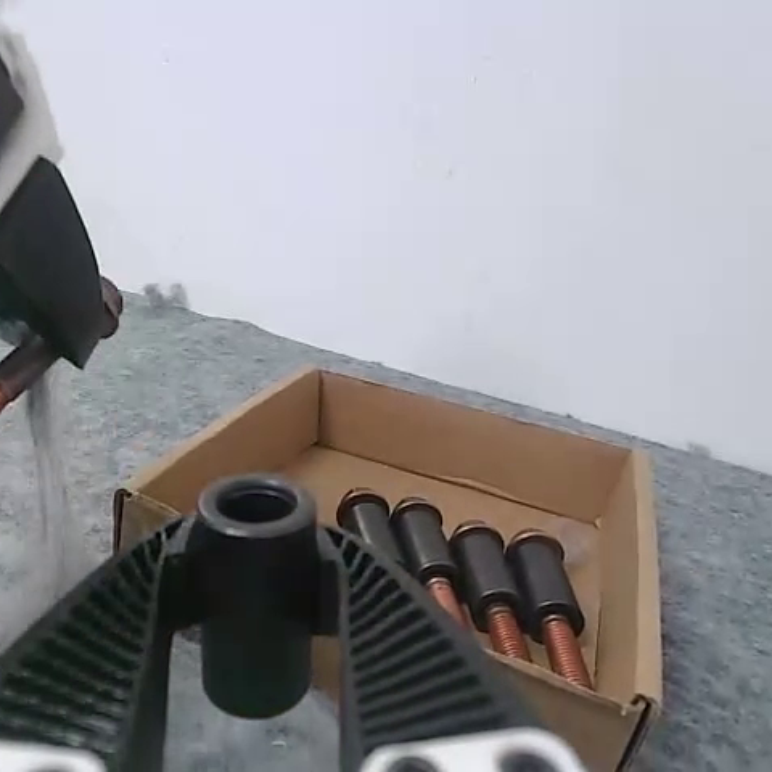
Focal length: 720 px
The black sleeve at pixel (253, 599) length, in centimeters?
3.9 cm
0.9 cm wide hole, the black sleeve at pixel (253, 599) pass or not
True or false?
false
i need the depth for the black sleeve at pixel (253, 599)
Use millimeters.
110 mm
